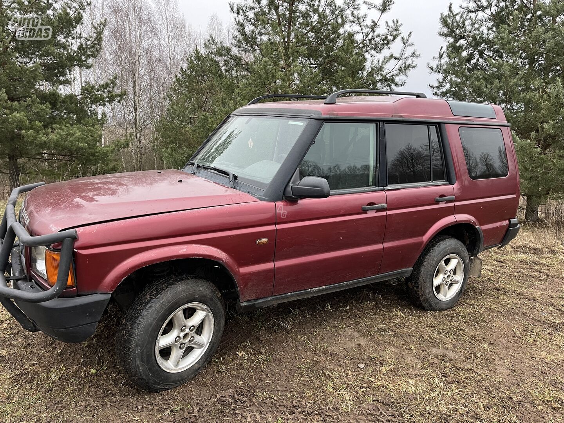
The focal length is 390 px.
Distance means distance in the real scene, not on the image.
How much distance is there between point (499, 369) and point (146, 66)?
2574 cm

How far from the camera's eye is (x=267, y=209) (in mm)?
2818

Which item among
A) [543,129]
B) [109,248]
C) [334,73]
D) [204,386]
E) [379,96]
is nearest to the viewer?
[109,248]

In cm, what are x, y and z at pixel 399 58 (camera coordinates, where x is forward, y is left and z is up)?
(977, -298, 386)

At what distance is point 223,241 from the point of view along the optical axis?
2676mm

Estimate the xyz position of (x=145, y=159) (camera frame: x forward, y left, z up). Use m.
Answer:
(22.52, 7.96, 3.00)

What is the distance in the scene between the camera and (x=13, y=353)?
10.1 feet

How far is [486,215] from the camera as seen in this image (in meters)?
4.17

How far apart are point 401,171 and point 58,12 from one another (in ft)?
38.8

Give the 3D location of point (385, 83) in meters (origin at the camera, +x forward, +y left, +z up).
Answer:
(10.04, -2.69, 3.33)

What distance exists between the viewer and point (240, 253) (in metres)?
2.77

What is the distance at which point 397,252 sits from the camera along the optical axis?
365cm

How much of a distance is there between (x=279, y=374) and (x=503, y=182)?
319 cm

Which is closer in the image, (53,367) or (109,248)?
(109,248)

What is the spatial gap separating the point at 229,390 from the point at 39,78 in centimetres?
1135

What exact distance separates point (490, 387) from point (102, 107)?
13.8 metres

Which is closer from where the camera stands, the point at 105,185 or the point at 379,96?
the point at 105,185

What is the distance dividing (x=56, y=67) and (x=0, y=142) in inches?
121

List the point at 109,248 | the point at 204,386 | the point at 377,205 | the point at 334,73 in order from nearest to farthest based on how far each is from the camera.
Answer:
the point at 109,248 → the point at 204,386 → the point at 377,205 → the point at 334,73

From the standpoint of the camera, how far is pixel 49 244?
2240 millimetres

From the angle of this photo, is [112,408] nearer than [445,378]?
Yes

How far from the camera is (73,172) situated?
39.1 feet

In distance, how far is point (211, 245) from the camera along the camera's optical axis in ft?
8.64
